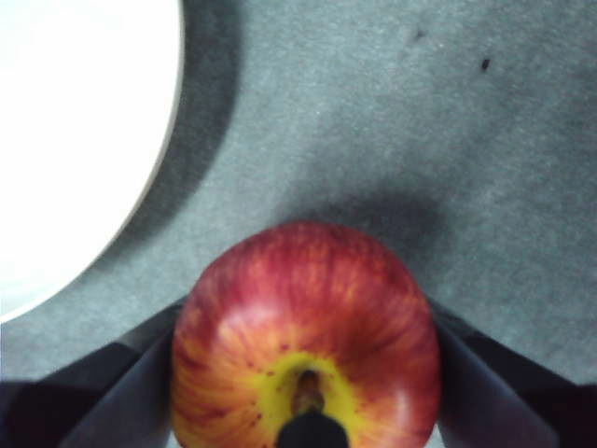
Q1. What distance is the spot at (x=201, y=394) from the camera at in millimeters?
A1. 89 mm

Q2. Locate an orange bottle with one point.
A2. can't see any orange bottle

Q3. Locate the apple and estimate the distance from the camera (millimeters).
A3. (x=308, y=317), 86 mm

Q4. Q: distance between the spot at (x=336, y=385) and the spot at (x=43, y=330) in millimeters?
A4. 138 mm

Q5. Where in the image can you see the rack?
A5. not visible

